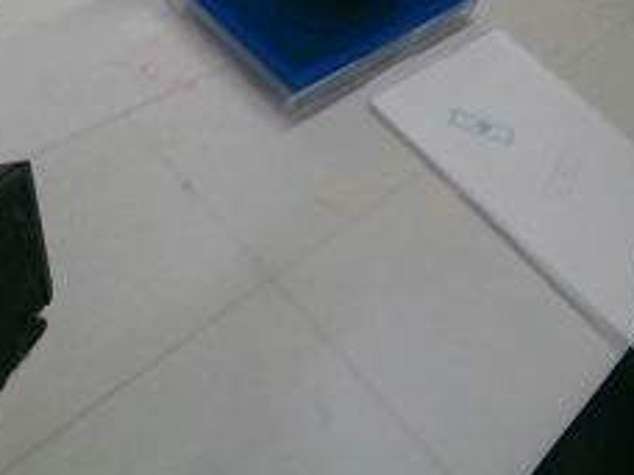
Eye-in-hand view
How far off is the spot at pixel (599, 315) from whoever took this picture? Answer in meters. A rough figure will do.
0.24 meters.
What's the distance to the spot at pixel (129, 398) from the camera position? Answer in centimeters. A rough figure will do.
18 centimeters.
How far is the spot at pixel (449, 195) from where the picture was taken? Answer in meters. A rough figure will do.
0.26 meters.
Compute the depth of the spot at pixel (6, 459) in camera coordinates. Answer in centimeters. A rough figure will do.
17 centimeters.
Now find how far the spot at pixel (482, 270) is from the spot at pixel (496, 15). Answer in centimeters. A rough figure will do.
17 centimeters.
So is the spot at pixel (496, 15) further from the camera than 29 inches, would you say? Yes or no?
No.
